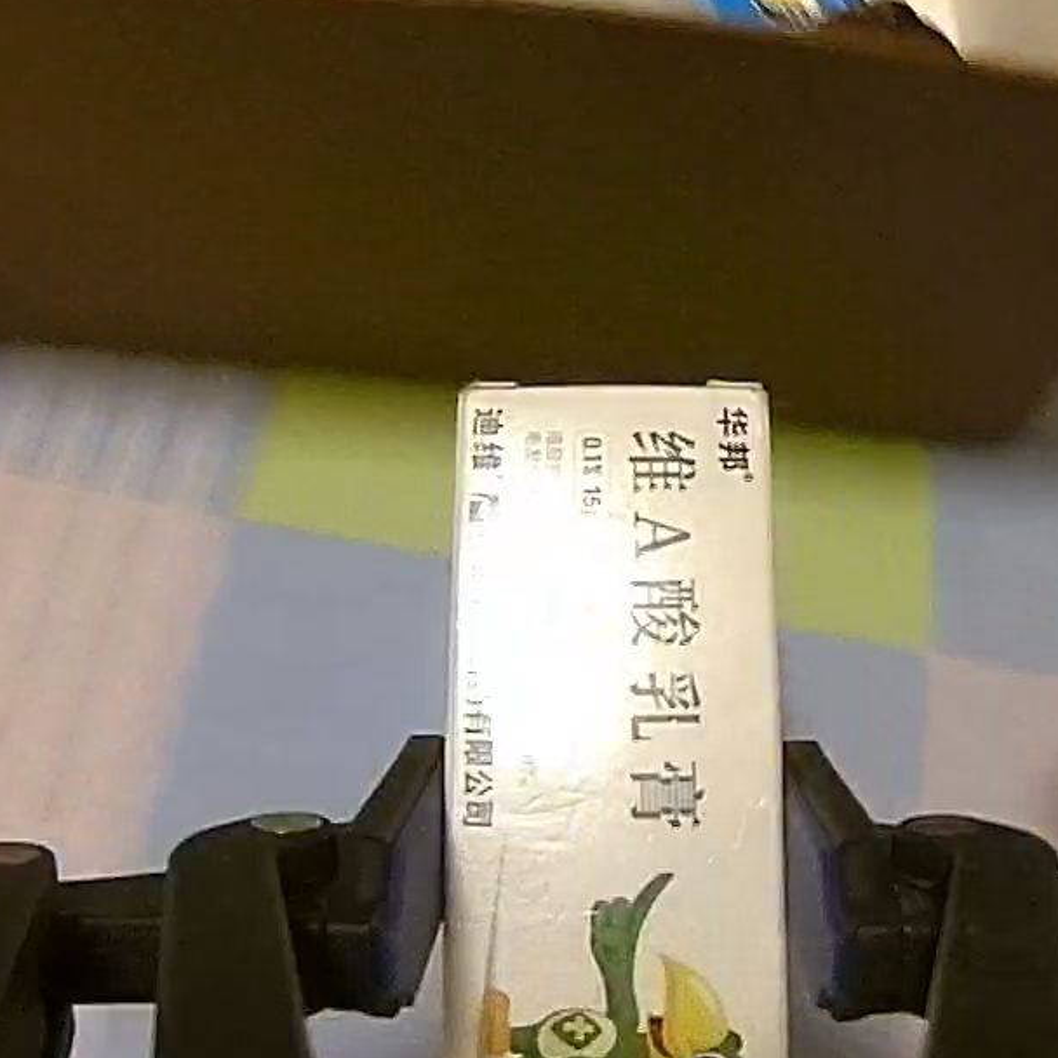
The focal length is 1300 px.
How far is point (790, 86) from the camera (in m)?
0.192
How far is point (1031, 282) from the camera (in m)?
0.233
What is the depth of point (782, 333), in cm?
25.5
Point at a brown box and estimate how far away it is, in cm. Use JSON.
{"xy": [336, 187], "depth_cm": 22.2}
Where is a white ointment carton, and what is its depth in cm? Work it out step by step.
Pixel: (615, 743)
Edge pixels: (448, 753), (782, 753)
Apparent size = 782 - 448 = 334 px
True size ≈ 3.7 cm
Distance = focal length · true size / apparent size = 1300 · 3.7 / 334 = 14.4 cm
